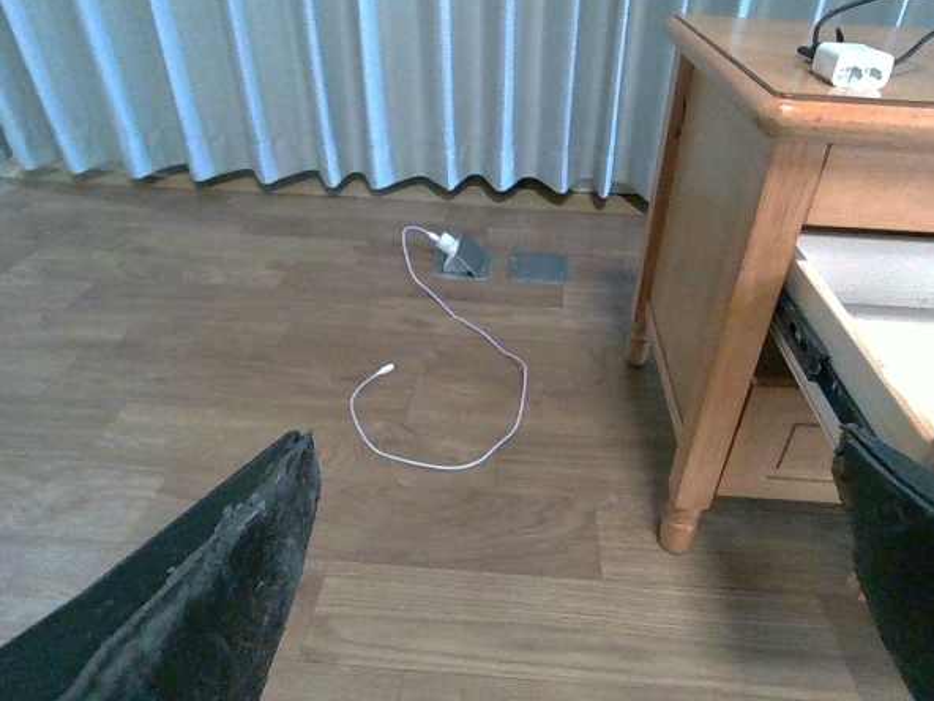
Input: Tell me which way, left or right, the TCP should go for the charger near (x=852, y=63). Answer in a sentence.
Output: To center on the charger near (x=852, y=63), the arm must translate right.
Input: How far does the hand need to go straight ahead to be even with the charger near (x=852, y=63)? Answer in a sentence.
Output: The approach depth from the fingertips to the charger near (x=852, y=63) is about 383mm.
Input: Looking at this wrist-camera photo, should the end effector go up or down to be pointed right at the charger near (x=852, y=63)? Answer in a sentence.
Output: In the gripper's camera frame, the direction toward the charger near (x=852, y=63) is up.
